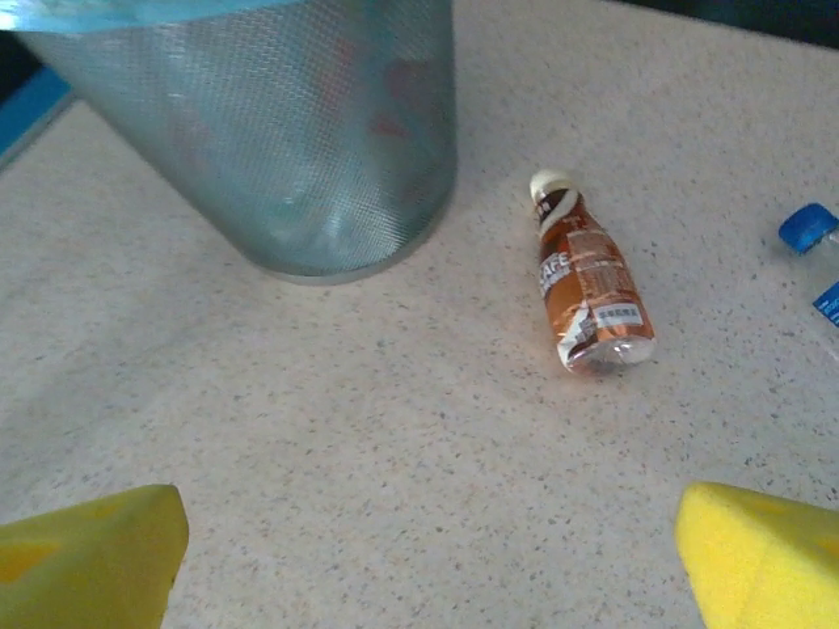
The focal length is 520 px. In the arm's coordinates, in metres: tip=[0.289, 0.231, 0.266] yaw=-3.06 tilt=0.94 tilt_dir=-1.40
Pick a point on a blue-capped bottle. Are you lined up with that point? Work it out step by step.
Blue-capped bottle: at (808, 228)
Where the gripper would land if lowered straight down: (477, 560)
Offset right in the picture ≈ 0.233 m
Offset up in the picture ≈ 0.198 m
Picture right, in the arm's axes = (cos(yaw), sin(yaw)) = (cos(-3.06), sin(-3.06)) = (-0.997, -0.082)
Picture up, in the arm's axes = (-sin(yaw), cos(yaw)) = (0.082, -0.997)
Move = offset right × picture right + offset up × picture up = 0.233 × (-0.997, -0.082) + 0.198 × (0.082, -0.997) = (-0.216, -0.217) m
New position = tip + move = (0.289, 0.231) + (-0.216, -0.217) = (0.073, 0.014) m
Distance to move = √((-0.216)² + (-0.217)²) = 0.306 m
Lined up (within 0.02 m)? 0.306 ≥ 0.02, so no
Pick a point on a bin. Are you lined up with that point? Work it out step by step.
Bin: at (302, 144)
Where the gripper would land if lowered straight down: (477, 560)
Offset right in the picture ≈ -0.076 m
Offset up in the picture ≈ 0.195 m
Picture right, in the arm's axes = (cos(yaw), sin(yaw)) = (cos(-3.06), sin(-3.06)) = (-0.997, -0.082)
Picture up, in the arm's axes = (-sin(yaw), cos(yaw)) = (0.082, -0.997)
Move = offset right × picture right + offset up × picture up = -0.076 × (-0.997, -0.082) + 0.195 × (0.082, -0.997) = (0.092, -0.188) m
New position = tip + move = (0.289, 0.231) + (0.092, -0.188) = (0.381, 0.043) m
Distance to move = √(0.092² + (-0.188)²) = 0.209 m
Lined up (within 0.02 m)? 0.209 ≥ 0.02, so no
